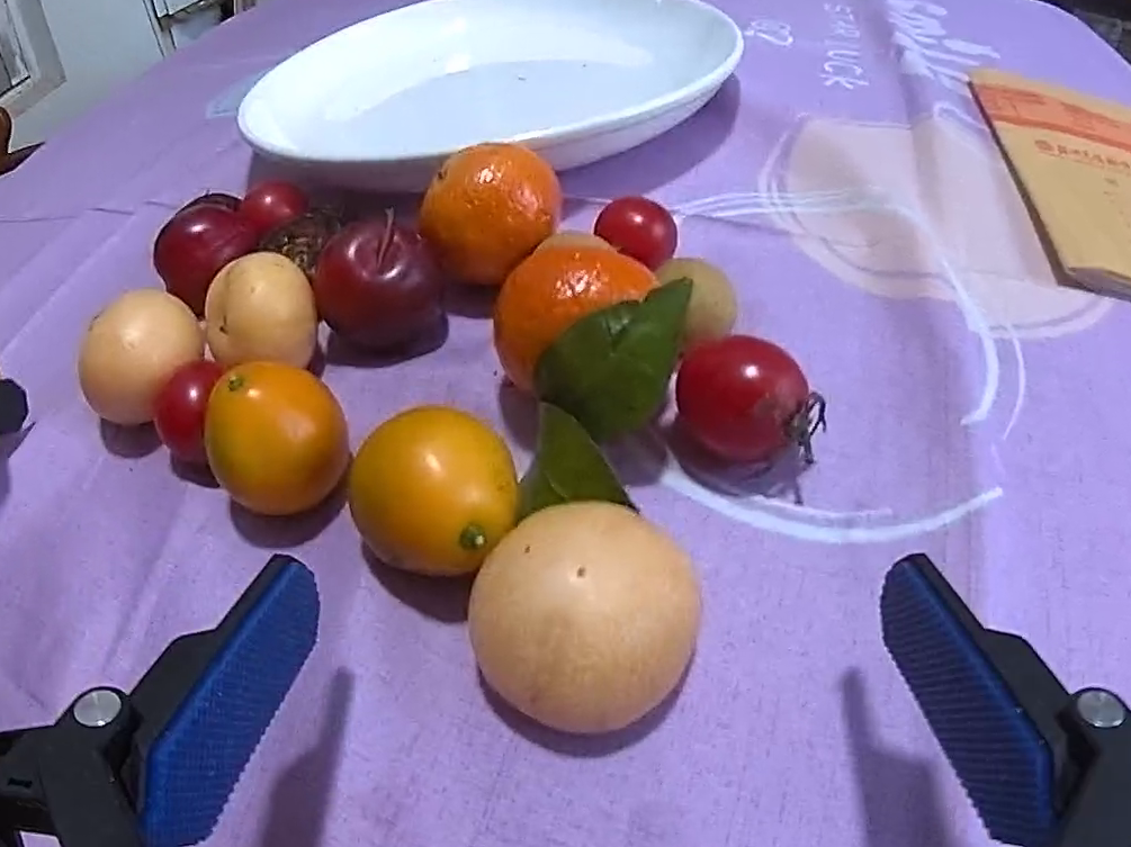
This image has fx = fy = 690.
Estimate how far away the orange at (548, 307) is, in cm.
16.9
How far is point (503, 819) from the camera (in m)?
0.114
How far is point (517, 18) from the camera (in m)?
0.408
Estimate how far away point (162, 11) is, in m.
1.209
